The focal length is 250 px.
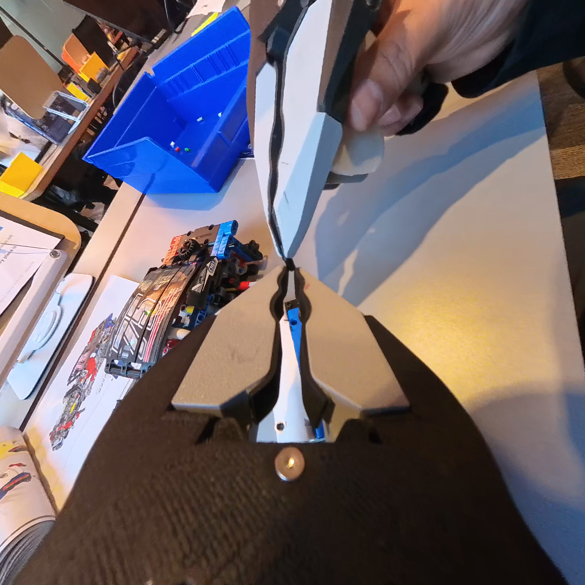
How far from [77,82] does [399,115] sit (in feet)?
7.79

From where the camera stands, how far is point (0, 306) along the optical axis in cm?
34.1

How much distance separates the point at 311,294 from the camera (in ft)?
0.35

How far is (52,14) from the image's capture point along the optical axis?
14.218 ft

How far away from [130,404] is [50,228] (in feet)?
1.64

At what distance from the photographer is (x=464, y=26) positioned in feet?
0.37

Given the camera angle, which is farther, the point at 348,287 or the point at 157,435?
the point at 348,287

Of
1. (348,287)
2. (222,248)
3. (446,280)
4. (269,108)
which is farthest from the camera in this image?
(222,248)

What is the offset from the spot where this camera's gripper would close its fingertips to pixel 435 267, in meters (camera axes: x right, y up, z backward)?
(0.095, 0.002, -0.011)

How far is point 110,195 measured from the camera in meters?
1.97

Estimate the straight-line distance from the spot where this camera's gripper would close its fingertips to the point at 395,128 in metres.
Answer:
0.12

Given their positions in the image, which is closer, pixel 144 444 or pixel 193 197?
pixel 144 444

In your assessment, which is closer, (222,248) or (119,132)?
(222,248)

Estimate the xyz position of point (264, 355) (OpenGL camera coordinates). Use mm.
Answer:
(-9, -20, -79)

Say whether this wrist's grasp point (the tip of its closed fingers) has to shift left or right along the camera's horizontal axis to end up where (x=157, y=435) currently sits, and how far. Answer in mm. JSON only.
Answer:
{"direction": "left", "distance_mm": 32}

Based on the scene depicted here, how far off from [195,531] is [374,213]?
212 mm

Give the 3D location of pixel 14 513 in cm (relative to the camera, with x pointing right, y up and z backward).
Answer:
(-26.0, -20.7, -23.0)

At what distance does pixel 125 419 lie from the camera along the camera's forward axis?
0.06 m

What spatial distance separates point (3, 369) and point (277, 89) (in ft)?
1.57

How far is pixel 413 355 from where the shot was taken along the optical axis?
0.258 ft

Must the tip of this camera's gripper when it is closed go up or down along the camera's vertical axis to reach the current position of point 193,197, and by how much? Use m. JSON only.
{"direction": "up", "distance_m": 0.134}

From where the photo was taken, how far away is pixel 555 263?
0.13 meters

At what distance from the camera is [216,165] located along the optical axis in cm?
32.4

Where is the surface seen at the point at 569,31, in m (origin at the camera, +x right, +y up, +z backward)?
(0.141, 0.133, -0.125)

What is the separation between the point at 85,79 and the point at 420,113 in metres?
2.51

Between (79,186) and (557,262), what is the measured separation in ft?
7.24

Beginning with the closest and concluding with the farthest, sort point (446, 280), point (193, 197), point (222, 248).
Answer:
point (446, 280), point (222, 248), point (193, 197)
